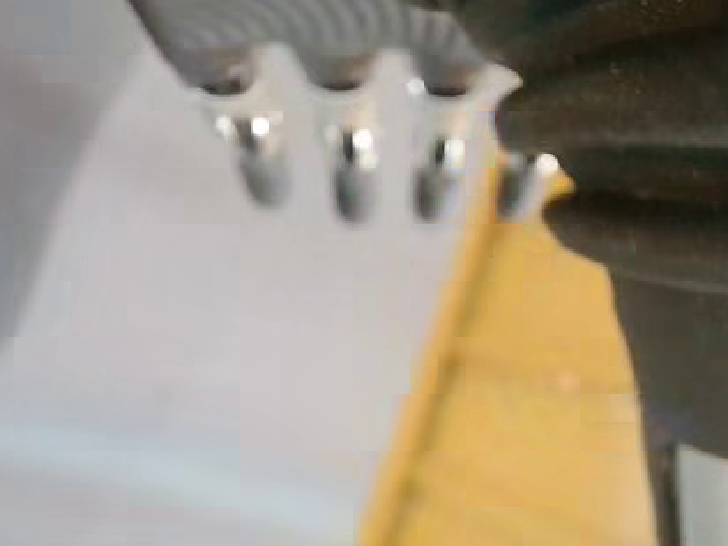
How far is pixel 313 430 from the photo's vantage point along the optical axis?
85.8 cm

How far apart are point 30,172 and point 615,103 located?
66.6 cm

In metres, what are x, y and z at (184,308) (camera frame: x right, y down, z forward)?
(-0.239, 0.048, 0.716)

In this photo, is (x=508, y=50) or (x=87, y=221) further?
(x=87, y=221)

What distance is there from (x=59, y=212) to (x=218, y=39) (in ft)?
1.835

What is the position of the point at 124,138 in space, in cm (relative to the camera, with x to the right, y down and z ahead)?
(-29.2, -16.2, 67.8)

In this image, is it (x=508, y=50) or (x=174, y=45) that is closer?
(x=508, y=50)

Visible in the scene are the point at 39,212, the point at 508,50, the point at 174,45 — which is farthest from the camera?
the point at 39,212

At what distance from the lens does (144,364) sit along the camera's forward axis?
2.239ft

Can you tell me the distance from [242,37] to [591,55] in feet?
0.357

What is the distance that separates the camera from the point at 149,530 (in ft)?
2.231

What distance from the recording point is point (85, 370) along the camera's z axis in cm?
64.2

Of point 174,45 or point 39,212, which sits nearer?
point 174,45

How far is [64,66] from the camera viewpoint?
0.642m

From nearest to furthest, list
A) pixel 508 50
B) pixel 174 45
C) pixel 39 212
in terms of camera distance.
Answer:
pixel 508 50
pixel 174 45
pixel 39 212

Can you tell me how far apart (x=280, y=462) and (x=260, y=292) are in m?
0.268

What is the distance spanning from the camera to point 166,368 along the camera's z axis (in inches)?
27.58

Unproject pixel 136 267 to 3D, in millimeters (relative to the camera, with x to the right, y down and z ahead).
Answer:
(-285, -5, 681)

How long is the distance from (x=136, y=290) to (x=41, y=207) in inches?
5.38

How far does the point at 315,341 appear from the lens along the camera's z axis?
33.82 inches

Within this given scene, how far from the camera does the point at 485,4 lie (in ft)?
0.359

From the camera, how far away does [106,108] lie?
0.667 meters

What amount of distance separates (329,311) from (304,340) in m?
0.064
